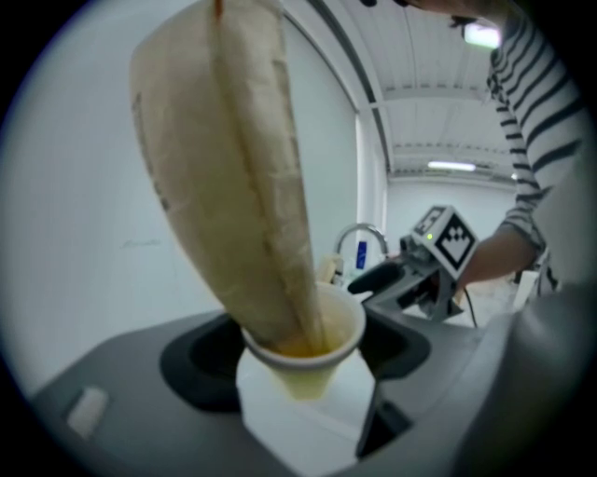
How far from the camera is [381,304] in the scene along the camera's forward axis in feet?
0.474

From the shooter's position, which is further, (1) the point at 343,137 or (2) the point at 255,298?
(1) the point at 343,137

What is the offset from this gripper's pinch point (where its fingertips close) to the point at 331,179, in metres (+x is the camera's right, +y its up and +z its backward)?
(0.208, 0.447, -0.784)

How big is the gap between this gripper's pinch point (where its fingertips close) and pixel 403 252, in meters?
0.180

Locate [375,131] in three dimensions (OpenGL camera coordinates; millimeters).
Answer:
(1256, 1759, -1839)

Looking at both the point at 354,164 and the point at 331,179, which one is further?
the point at 354,164

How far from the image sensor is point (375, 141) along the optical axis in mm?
1957

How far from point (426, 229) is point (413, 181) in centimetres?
476.4

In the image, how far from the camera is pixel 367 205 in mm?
1497

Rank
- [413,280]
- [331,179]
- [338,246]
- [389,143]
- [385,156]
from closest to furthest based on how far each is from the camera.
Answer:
[413,280]
[338,246]
[331,179]
[389,143]
[385,156]

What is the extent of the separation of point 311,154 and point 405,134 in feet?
9.219

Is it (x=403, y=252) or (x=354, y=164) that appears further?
(x=354, y=164)

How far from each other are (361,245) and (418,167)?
433.3cm

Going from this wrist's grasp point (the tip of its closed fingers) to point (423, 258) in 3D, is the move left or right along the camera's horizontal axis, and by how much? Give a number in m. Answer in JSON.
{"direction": "right", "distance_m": 0.156}

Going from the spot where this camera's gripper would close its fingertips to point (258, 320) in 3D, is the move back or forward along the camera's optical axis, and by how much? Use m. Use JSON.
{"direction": "back", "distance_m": 0.053}

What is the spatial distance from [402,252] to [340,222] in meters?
0.924

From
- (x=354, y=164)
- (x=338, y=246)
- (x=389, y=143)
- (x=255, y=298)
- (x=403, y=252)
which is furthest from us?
(x=389, y=143)

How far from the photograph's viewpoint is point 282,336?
0.063 meters

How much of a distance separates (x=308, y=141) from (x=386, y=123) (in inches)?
81.07

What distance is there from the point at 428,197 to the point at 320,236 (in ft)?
14.090

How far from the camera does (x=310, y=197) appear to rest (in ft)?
2.269

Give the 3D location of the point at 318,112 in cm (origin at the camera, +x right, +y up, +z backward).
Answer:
(11.8, 78.1, -69.9)

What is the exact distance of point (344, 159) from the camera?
109.9 cm

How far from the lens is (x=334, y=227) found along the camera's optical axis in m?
1.007

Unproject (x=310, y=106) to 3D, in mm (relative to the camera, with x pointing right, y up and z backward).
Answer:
(60, 740, -621)

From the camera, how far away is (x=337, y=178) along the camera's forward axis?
972 millimetres

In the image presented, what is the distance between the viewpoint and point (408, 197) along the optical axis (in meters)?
3.360
